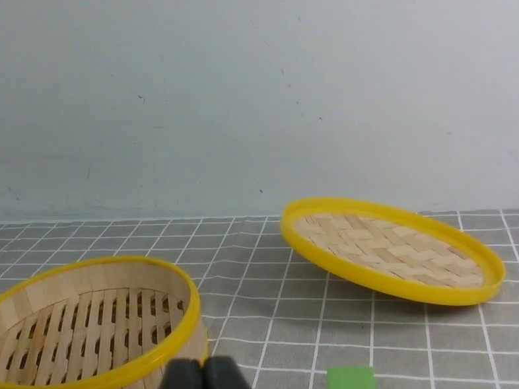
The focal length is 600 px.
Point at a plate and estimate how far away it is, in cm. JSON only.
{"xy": [385, 247], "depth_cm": 72.1}
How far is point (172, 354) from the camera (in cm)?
51.5
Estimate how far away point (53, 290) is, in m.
0.680
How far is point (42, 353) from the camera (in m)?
0.585
